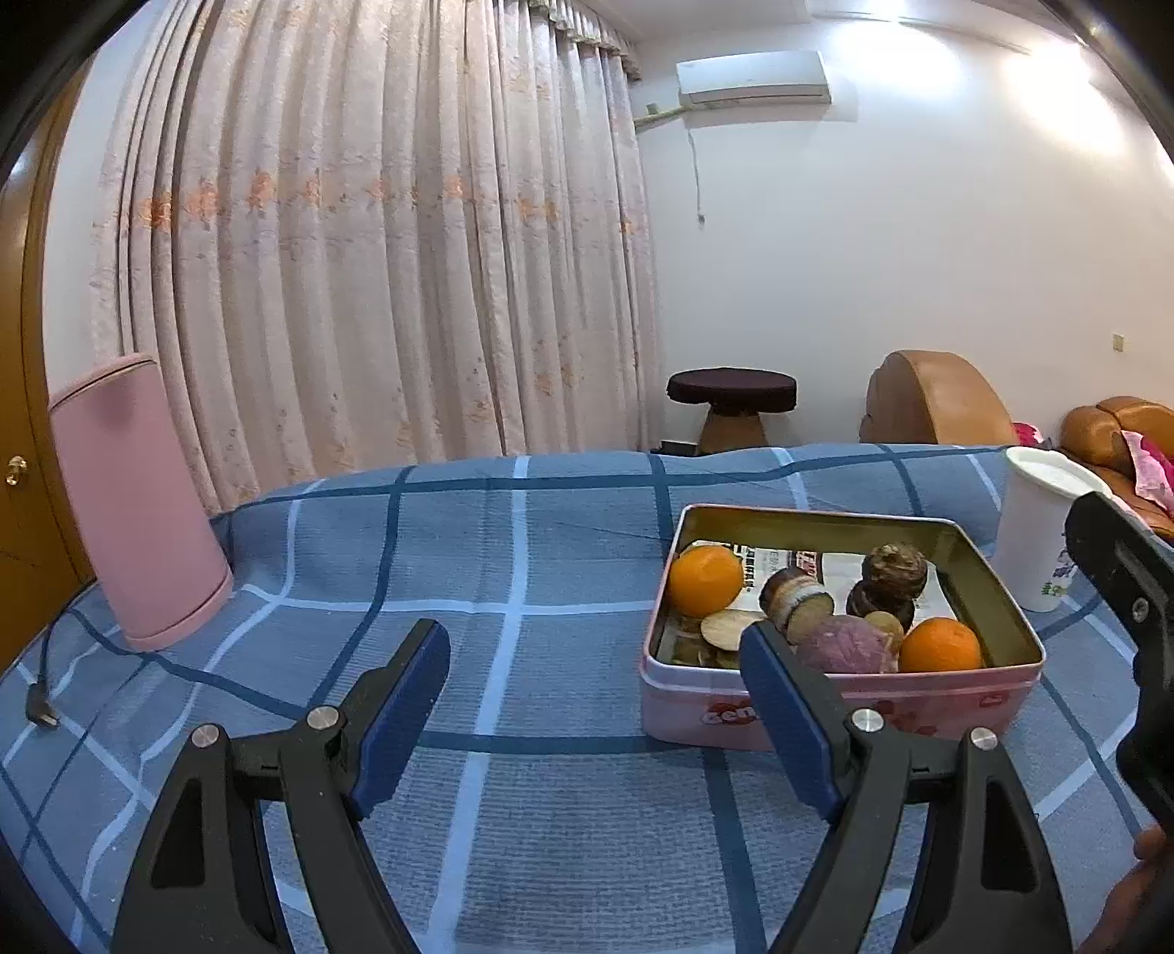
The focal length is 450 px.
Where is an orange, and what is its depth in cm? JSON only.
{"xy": [706, 574], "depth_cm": 22.0}
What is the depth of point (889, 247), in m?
1.65
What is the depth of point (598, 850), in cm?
13.5
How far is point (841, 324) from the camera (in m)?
1.98
